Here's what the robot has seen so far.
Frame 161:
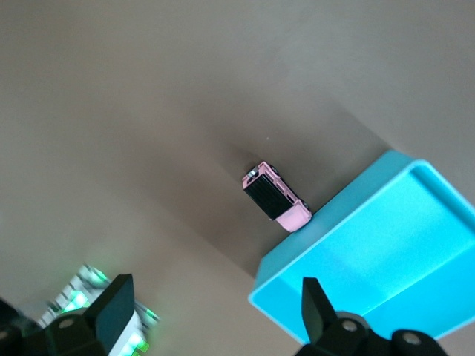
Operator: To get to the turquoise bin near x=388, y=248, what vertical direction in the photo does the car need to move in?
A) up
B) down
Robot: B) down
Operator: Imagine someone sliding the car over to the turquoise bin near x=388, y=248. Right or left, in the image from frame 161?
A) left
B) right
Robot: B) right
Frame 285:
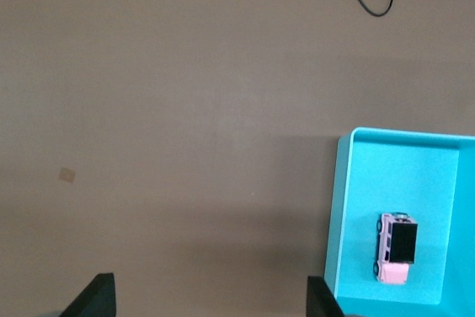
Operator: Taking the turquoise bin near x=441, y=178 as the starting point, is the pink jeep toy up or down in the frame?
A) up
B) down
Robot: B) down
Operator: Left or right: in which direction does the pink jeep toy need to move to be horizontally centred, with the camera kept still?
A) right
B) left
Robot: B) left
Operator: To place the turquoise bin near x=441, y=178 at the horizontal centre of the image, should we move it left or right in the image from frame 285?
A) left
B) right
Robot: A) left
